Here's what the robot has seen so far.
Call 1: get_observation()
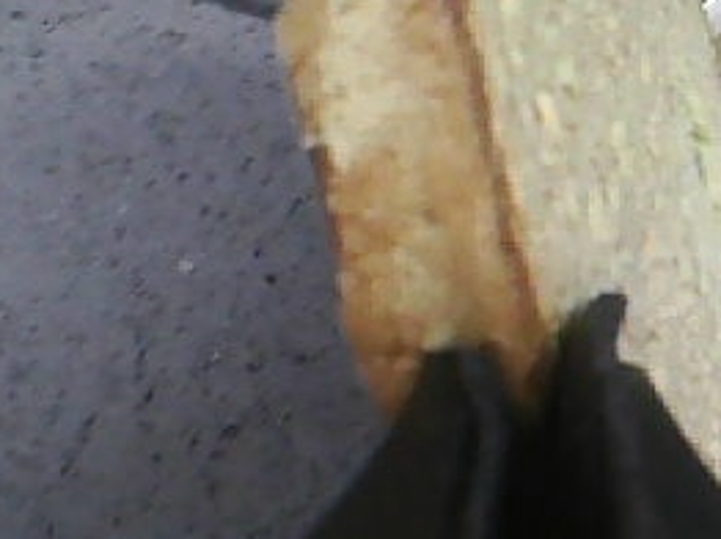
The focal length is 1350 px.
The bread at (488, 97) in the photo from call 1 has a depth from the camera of 4.7 inches.
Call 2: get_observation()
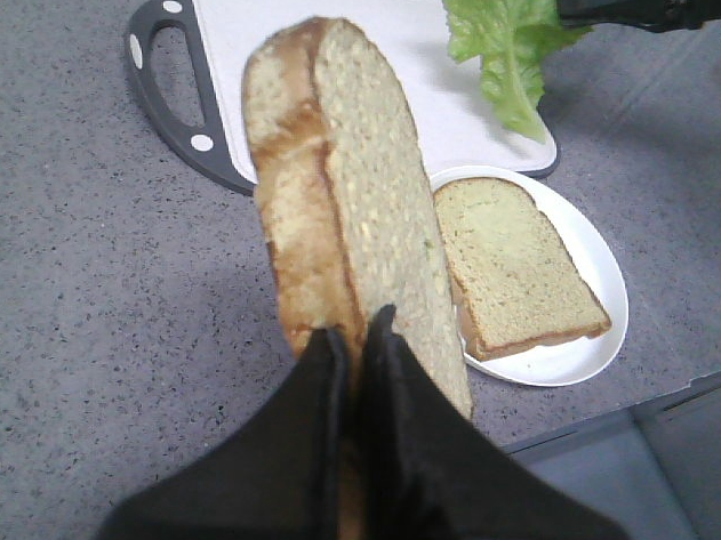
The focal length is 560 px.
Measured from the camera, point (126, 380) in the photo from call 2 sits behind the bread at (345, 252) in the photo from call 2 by 7.6 inches.
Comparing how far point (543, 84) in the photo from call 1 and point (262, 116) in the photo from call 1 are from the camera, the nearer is point (543, 84) in the photo from call 1.
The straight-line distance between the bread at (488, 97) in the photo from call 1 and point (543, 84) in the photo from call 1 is 0.5 inches.
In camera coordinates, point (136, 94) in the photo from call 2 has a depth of 16.3 inches.
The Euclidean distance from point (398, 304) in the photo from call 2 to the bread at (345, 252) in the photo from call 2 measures 1.3 inches.
